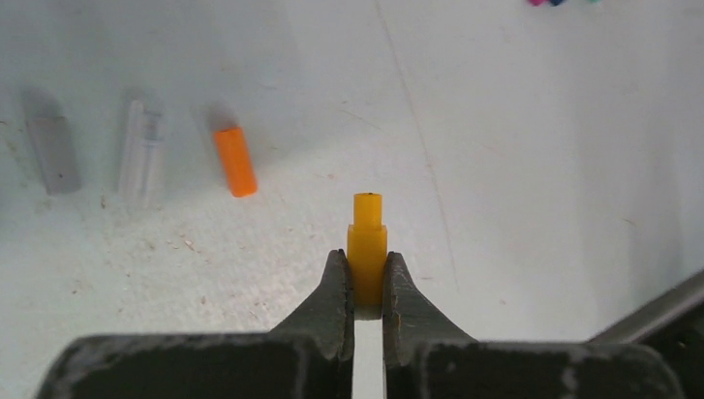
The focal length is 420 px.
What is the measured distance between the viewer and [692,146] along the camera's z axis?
29.7 cm

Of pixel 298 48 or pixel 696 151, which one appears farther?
pixel 696 151

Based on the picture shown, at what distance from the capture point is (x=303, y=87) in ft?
0.658

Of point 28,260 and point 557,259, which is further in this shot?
point 557,259

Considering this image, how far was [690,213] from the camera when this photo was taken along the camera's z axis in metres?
0.312

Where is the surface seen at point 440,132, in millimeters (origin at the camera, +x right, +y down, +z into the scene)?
(49, -37, 228)

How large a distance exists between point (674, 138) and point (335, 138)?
0.256 meters

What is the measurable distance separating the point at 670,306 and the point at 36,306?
1.394 ft

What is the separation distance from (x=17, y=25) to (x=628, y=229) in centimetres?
36.3

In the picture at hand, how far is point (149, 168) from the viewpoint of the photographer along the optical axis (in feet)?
0.607

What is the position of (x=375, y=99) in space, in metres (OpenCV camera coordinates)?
(0.012, -0.051, 0.213)

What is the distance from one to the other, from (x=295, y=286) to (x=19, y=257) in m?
0.117

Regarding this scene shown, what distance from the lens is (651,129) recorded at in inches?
10.99

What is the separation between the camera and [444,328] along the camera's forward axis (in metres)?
0.081

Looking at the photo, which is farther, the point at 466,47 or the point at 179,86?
the point at 466,47

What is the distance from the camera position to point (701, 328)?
1.069ft

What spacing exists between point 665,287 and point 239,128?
34.9cm

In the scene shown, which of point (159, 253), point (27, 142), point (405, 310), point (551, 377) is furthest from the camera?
point (159, 253)

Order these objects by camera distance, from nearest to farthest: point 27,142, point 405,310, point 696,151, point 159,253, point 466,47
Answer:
1. point 405,310
2. point 27,142
3. point 159,253
4. point 466,47
5. point 696,151

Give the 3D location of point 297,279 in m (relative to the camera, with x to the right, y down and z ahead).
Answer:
(-0.028, 0.042, 0.219)

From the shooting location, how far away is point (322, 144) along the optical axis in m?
0.209

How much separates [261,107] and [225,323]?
4.27 inches

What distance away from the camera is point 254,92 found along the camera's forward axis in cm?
19.4
